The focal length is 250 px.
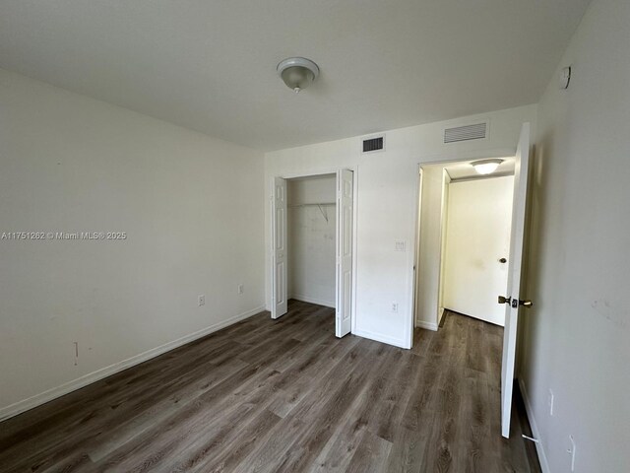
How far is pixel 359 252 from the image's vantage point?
3.15 m

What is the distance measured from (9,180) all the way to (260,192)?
2489mm

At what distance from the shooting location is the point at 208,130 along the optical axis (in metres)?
2.93

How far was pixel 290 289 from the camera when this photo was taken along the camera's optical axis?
15.5 feet

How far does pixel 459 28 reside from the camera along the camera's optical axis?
135cm

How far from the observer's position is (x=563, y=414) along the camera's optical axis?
124 centimetres

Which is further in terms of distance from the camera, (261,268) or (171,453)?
(261,268)

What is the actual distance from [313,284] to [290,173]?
77.8 inches

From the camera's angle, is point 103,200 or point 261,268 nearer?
point 103,200

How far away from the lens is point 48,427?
5.79 feet

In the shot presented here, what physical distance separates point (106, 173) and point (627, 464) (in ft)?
11.3

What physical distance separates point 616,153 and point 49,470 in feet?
10.4

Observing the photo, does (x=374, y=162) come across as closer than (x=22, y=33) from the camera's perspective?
No

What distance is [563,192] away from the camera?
141 cm

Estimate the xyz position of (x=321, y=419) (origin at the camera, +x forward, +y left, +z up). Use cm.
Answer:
(186, -5, -135)

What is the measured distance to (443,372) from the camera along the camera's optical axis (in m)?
2.41

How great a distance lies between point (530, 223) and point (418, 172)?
1.10 metres

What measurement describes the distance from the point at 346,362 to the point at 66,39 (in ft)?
10.6

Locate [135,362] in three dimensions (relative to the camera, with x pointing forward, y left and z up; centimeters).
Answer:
(251, 180, -126)

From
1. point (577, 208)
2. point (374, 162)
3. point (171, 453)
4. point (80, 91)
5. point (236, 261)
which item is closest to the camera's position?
point (577, 208)

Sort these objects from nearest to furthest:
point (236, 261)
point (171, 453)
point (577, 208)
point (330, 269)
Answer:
1. point (577, 208)
2. point (171, 453)
3. point (236, 261)
4. point (330, 269)

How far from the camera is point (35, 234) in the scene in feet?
6.32

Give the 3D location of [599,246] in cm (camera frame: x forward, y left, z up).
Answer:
(98, -112, -4)
